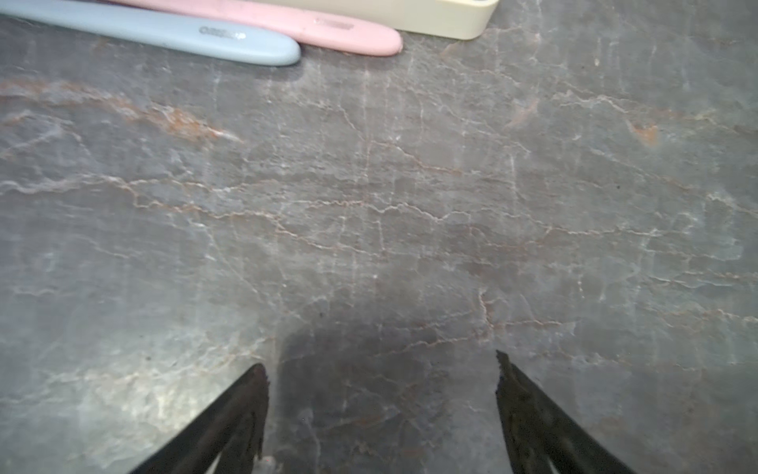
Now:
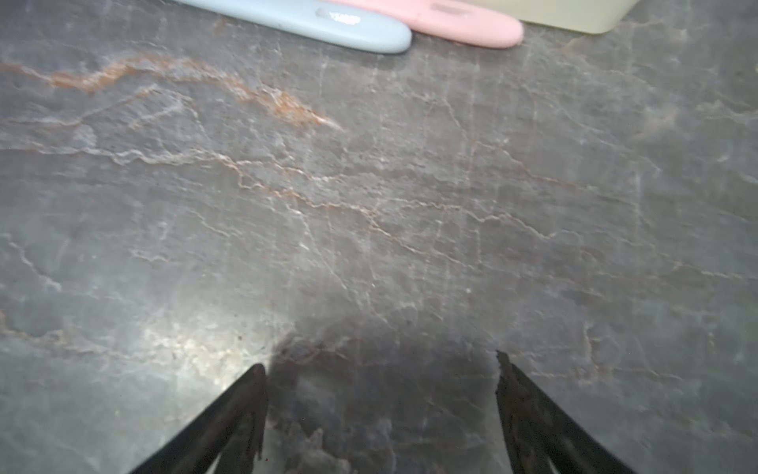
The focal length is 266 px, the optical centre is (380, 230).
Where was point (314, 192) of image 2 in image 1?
[217, 204]
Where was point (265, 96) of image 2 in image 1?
[157, 114]
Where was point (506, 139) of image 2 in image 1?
[398, 136]
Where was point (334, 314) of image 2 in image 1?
[247, 318]
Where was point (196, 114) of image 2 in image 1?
[79, 138]
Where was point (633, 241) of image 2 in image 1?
[513, 214]
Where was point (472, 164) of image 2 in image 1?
[369, 162]
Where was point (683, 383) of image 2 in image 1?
[561, 327]
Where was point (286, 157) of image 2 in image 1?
[183, 172]
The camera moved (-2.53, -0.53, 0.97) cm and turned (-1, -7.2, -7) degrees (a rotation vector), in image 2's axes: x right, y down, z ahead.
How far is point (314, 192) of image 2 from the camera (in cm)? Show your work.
Same point in image 1: (217, 204)
Lens distortion: small
Corrected for the turn = (217, 204) rotated by (1, 7.2, 7) degrees = (264, 185)
Shift in x = 264 - 314 = -50 px
Pixels from centre = 264 - 380 = -116 px
Depth = (focal length * move right - pixels from centre * move ahead) / shift = (266 * (-2.53) - (-116) * 0.97) / (-50) = (-672.98 - (-112.52)) / (-50) = -560.46 / (-50) = 11.2 cm
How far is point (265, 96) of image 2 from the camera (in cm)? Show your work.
Same point in image 1: (157, 114)
Lens distortion: small, but non-square pixels can throw off triangulation
Depth ~ 11.4 cm
